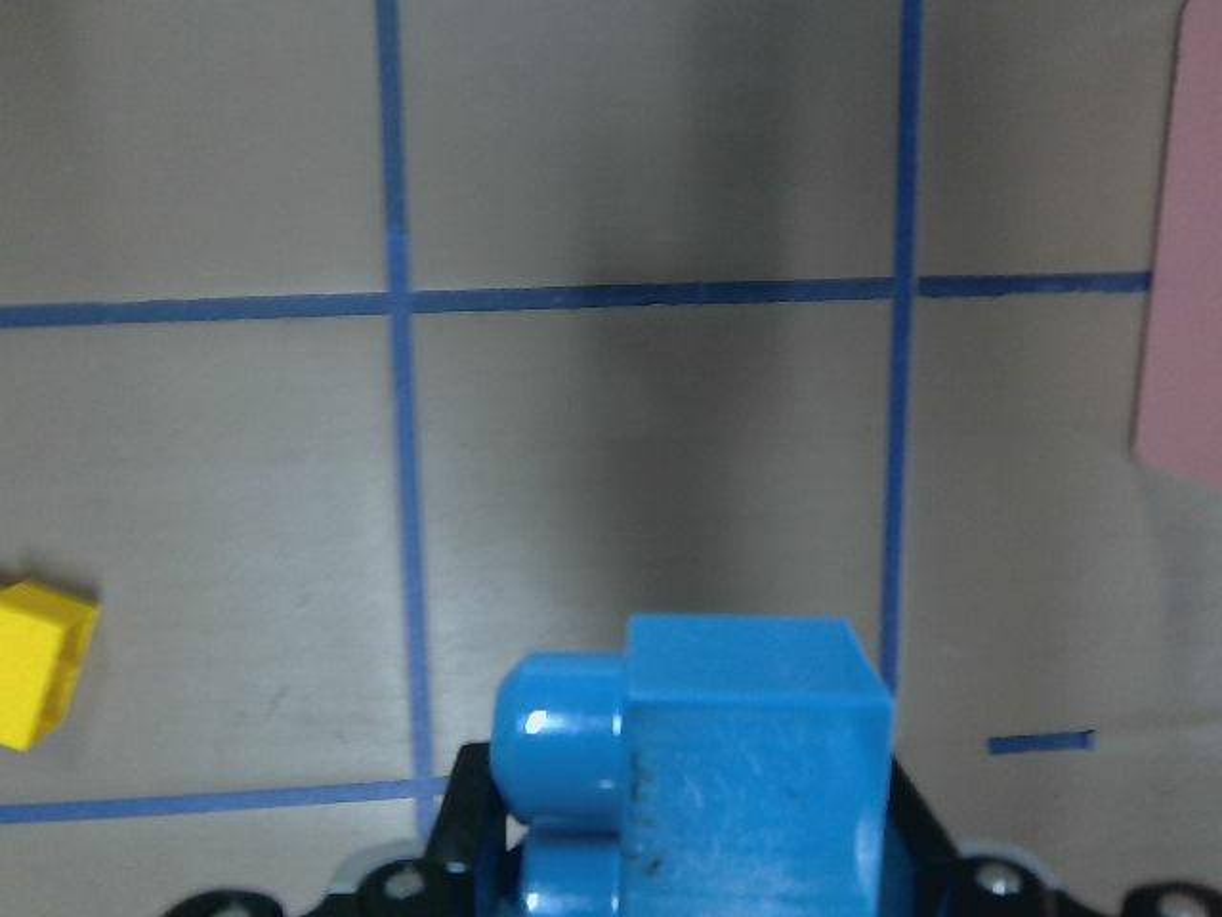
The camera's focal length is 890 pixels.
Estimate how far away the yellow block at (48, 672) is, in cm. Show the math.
Real span: about 6.7 cm
Endpoints: (48, 589), (48, 730)
Span in pixels = 730 - 589 = 141 px
Distance from the camera = focal length * real span / span in pixels = 890 * 6.7 / 141 = 42.3 cm
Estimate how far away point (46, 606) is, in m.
0.403
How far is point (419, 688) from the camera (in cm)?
44.1
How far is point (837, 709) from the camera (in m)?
0.121
